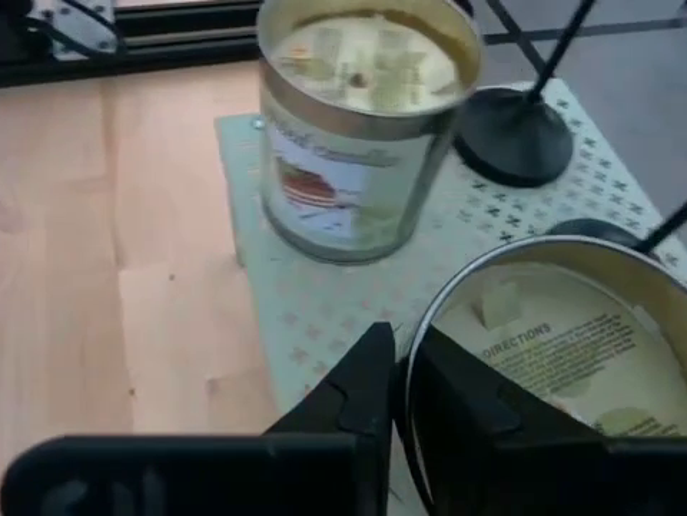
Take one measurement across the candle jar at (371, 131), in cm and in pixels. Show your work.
Real size ≈ 6.3 cm
Endpoints: (265, 131), (452, 131)
Size in pixels = 452 - 265 = 187 px
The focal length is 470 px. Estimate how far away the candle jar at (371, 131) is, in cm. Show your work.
Distance = focal length * real size / size in pixels = 470 * 6.3 / 187 = 15.8 cm
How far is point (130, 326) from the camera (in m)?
0.311
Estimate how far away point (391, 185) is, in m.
0.156
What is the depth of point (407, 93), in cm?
13.6
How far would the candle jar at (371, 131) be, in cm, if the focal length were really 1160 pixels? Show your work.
Distance = focal length * real size / size in pixels = 1160 * 6.3 / 187 = 39.1 cm
